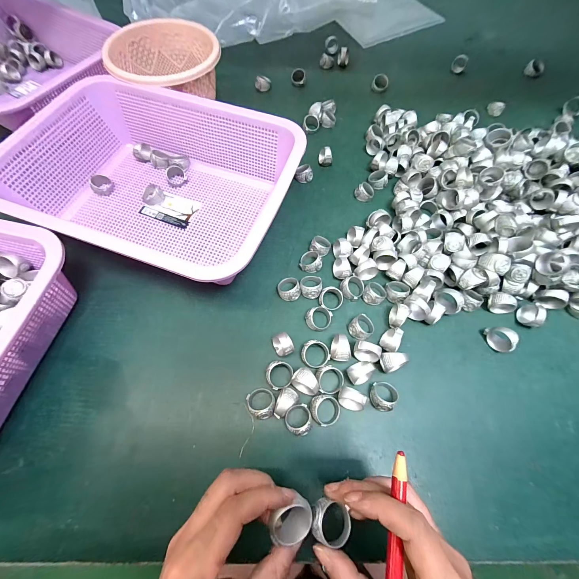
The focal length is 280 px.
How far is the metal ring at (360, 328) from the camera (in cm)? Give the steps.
Opposite edges: (347, 327), (374, 327)
True size ≈ 2.8 cm
Apparent size = 374 − 347 = 27 px
Distance from the camera = focal length × true size / apparent size = 280 × 2.8 / 27 = 29.0 cm
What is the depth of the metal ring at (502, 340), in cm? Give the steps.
Opposite edges: (483, 337), (519, 337)
True size ≈ 3.6 cm
Apparent size = 519 − 483 = 36 px
Distance from the camera = focal length × true size / apparent size = 280 × 3.6 / 36 = 28.0 cm
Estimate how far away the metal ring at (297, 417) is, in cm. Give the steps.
Opposite edges: (299, 403), (299, 436)
True size ≈ 3.0 cm
Apparent size = 436 − 403 = 33 px
Distance from the camera = focal length × true size / apparent size = 280 × 3.0 / 33 = 25.5 cm
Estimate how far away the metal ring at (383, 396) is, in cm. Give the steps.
Opposite edges: (383, 381), (383, 411)
True size ≈ 2.9 cm
Apparent size = 411 − 381 = 30 px
Distance from the camera = focal length × true size / apparent size = 280 × 2.9 / 30 = 27.1 cm
